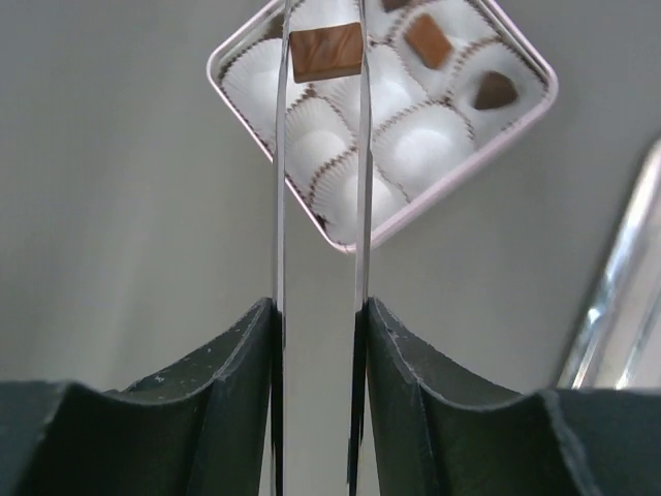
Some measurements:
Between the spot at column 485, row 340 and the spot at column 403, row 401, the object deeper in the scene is the spot at column 485, row 340.
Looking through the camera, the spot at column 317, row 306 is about 32.9 cm away.
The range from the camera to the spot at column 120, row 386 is 35.8 cm.
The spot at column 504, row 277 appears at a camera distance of 30.4 cm.
